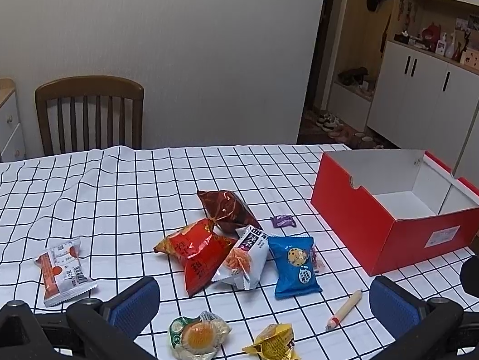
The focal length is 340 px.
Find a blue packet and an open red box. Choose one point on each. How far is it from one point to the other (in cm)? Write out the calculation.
Blue packet: pixel (293, 266), depth ≈ 42.4 cm
Open red box: pixel (394, 225), depth ≈ 42.3 cm
Offset in the image plane ≈ 14.4 cm
Depth offset = 42.4 − 42.3 = 0.1 cm
Total distance = √(offset in the image plane² + depth offset²) = √(14.4² + 0.1²) = 14.4 cm
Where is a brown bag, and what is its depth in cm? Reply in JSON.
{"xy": [226, 206], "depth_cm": 50.4}
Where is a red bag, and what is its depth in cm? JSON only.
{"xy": [196, 251], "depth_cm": 40.3}
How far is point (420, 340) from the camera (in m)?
0.073
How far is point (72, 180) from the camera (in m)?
0.558
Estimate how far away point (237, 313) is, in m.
0.392
